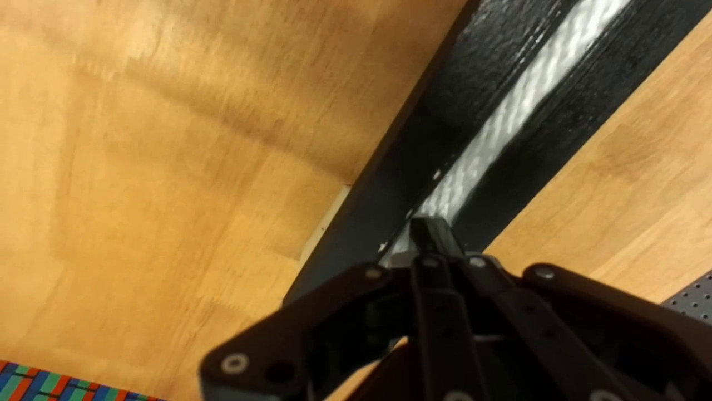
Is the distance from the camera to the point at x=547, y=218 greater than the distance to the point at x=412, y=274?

Yep

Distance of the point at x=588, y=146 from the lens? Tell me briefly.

The camera sees the point at x=588, y=146 at a depth of 8.8 in.

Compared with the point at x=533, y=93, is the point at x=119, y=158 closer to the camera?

Nope

